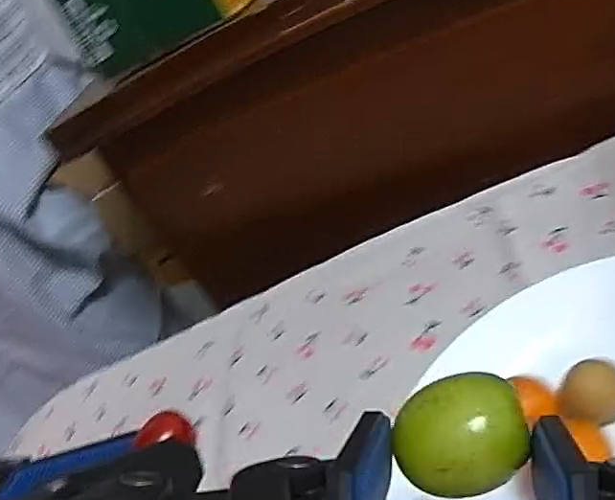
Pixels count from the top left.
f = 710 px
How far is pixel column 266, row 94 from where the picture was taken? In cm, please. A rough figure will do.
about 45 centimeters
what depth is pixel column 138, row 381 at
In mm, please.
about 493 millimeters
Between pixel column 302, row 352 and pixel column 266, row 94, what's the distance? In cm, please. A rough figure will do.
about 16 centimeters
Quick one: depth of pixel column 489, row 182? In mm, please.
about 460 millimeters
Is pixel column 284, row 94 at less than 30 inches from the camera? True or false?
true
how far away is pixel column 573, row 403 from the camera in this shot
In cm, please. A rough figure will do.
about 26 centimeters
